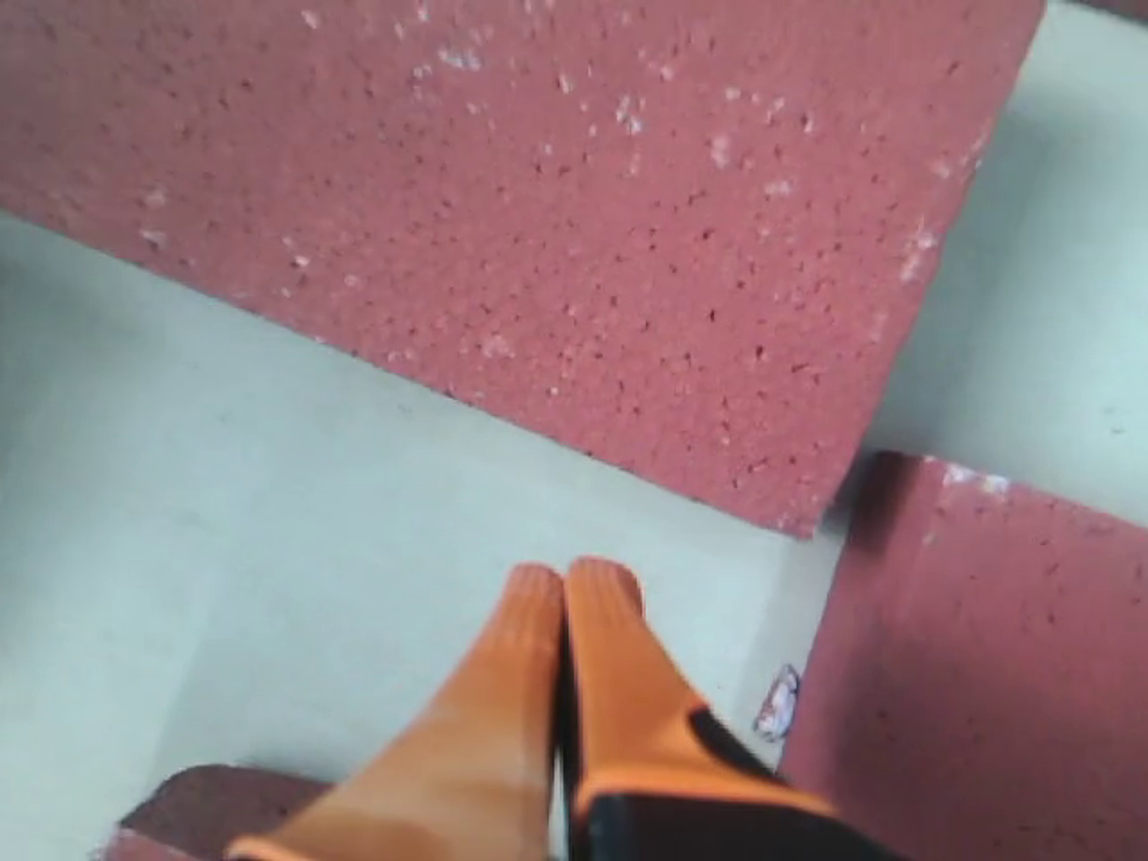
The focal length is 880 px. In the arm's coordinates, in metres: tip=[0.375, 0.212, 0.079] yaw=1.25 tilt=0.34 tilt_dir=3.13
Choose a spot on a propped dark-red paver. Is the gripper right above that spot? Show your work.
Propped dark-red paver: pixel (643, 228)
Where the gripper would land: (603, 511)
Offset right in the picture: about 0.008 m
Offset up in the picture: about 0.062 m
Picture right, in the arm's axes = (cos(yaw), sin(yaw)) = (cos(1.25), sin(1.25)) = (0.315, 0.949)
Picture up, in the arm's axes = (-sin(yaw), cos(yaw)) = (-0.949, 0.315)
Move = offset right * picture right + offset up * picture up = 0.008 * (0.315, 0.949) + 0.062 * (-0.949, 0.315) = (-0.056, 0.027) m
Goal = tip + move = (0.375, 0.212) + (-0.056, 0.027) = (0.319, 0.239) m
Length of the move = sqrt((-0.056)^2 + 0.027^2) = 0.062 m
Lined up (within 0.02 m)? 0.062 >= 0.02, so no
